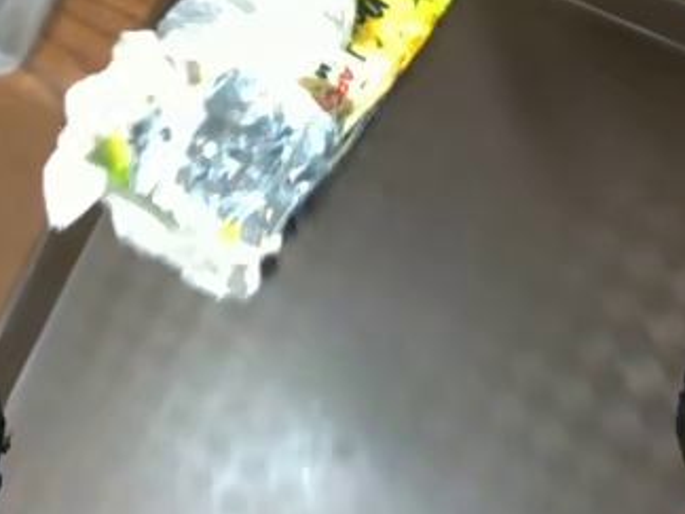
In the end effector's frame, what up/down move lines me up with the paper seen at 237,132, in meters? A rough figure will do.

Down by 0.02 meters.

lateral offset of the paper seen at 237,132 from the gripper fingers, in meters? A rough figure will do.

Left by 0.03 meters.

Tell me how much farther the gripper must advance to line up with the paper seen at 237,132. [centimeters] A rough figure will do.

16 centimeters.

